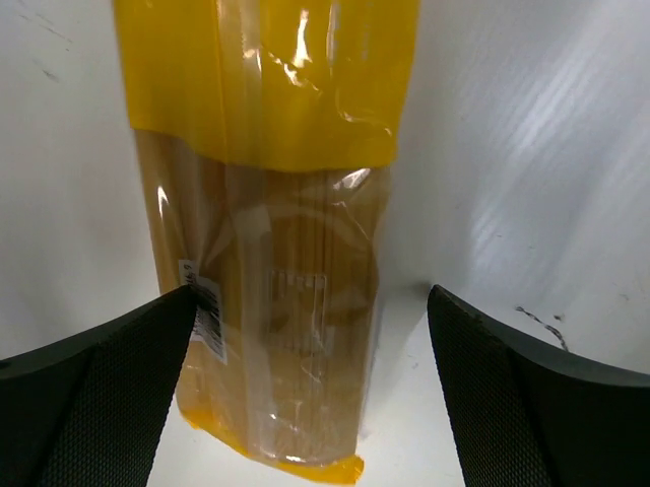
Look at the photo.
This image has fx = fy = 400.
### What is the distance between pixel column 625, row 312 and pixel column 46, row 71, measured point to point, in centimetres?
Somewhere around 21.8 centimetres.

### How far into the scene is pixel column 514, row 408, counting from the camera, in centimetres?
Maybe 7.8 centimetres.

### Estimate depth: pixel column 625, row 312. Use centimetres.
Around 14.5 centimetres.

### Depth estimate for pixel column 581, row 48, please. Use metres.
I'd estimate 0.107 metres.

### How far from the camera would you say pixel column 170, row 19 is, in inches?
Roughly 4.0 inches.

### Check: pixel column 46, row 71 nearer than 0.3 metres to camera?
yes

